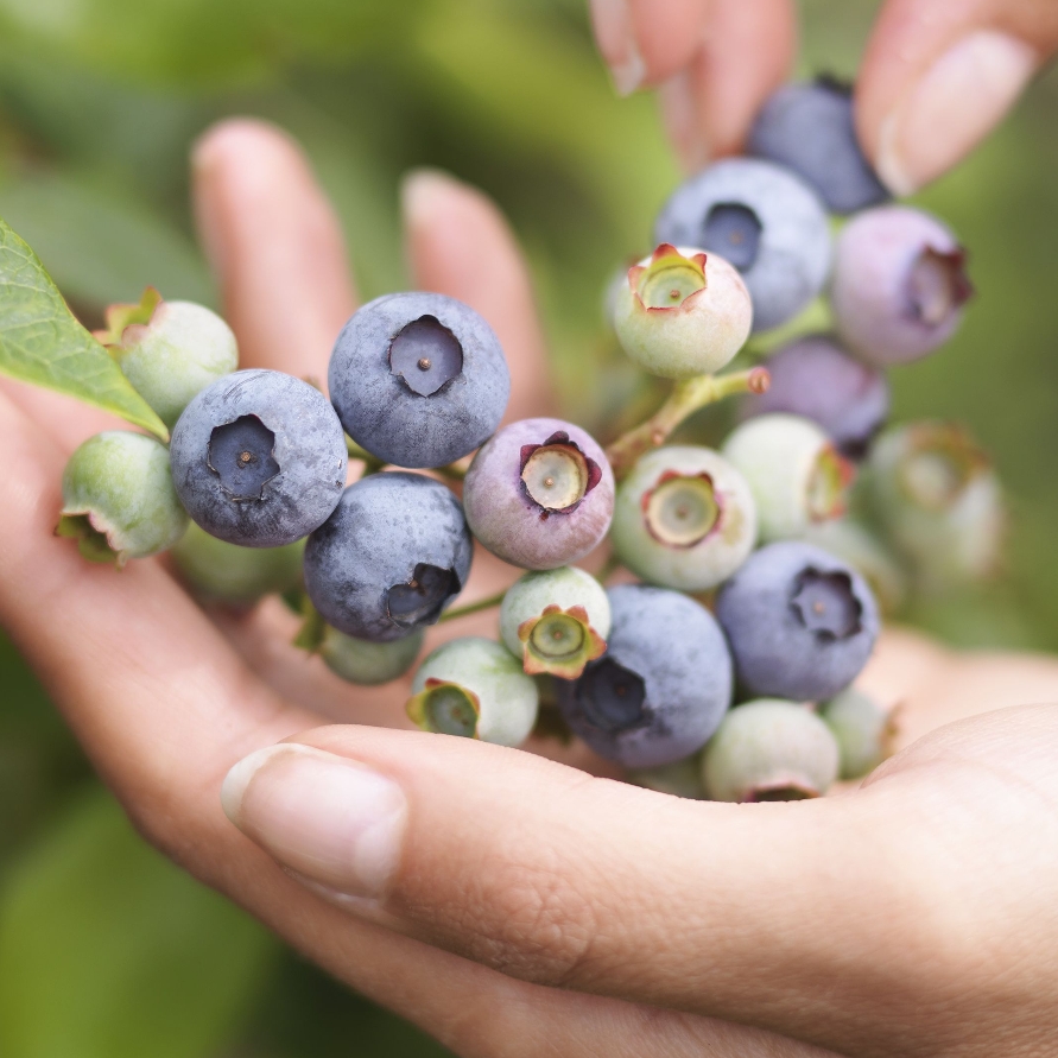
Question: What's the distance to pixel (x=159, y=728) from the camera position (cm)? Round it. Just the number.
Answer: 19

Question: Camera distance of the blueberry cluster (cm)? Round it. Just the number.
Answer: 18

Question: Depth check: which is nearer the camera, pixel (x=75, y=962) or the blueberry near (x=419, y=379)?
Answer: blueberry near (x=419, y=379)

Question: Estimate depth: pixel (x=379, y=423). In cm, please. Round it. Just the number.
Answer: 18

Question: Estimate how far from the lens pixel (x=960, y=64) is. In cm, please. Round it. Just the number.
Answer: 22

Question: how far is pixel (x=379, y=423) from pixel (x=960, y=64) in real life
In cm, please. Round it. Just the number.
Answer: 8

